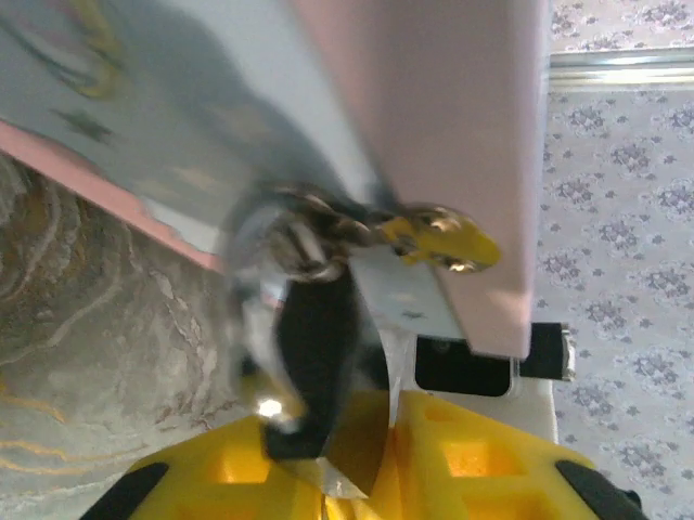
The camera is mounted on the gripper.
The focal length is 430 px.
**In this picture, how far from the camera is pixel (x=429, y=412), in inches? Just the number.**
3.2

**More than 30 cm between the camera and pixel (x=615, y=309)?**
Yes.

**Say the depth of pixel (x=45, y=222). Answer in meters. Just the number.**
0.083

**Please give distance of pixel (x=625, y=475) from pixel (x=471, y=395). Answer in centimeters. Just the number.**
52.0

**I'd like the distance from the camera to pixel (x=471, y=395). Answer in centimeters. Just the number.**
17.3

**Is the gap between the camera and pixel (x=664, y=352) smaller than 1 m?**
Yes.

